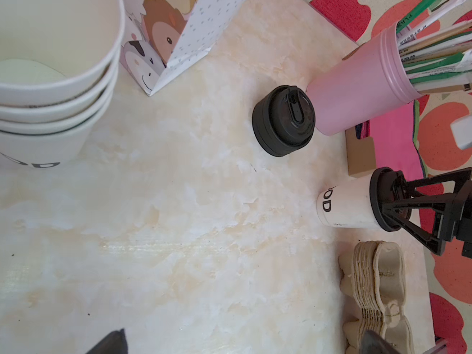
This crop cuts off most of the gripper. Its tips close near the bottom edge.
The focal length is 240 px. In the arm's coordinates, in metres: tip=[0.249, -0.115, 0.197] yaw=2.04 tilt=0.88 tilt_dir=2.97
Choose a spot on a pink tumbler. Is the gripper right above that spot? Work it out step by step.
Pink tumbler: at (366, 86)
Where the gripper would land: (136, 289)
Gap right in the picture ~ 0.278 m
Gap up in the picture ~ 0.264 m
Picture right, in the arm's axes = (cos(yaw), sin(yaw)) = (cos(2.04), sin(2.04)) = (-0.452, 0.892)
Picture up, in the arm's axes = (-sin(yaw), cos(yaw)) = (-0.892, -0.452)
Move = gap right * picture right + gap up * picture up = 0.278 * (-0.452, 0.892) + 0.264 * (-0.892, -0.452) = (-0.361, 0.129) m
New position = tip + move = (0.249, -0.115) + (-0.361, 0.129) = (-0.112, 0.014) m
Distance to move = sqrt((-0.361)**2 + 0.129**2) = 0.383 m
Lined up (within 0.02 m)? 0.383 >= 0.02, so no
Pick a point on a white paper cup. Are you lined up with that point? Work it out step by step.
White paper cup: at (344, 207)
Where the gripper would land: (136, 289)
Gap right in the picture ~ 0.281 m
Gap up in the picture ~ 0.099 m
Picture right, in the arm's axes = (cos(yaw), sin(yaw)) = (cos(2.04), sin(2.04)) = (-0.452, 0.892)
Picture up, in the arm's axes = (-sin(yaw), cos(yaw)) = (-0.892, -0.452)
Move = gap right * picture right + gap up * picture up = 0.281 * (-0.452, 0.892) + 0.099 * (-0.892, -0.452) = (-0.215, 0.206) m
New position = tip + move = (0.249, -0.115) + (-0.215, 0.206) = (0.034, 0.091) m
Distance to move = sqrt((-0.215)**2 + 0.206**2) = 0.298 m
Lined up (within 0.02 m)? 0.298 >= 0.02, so no
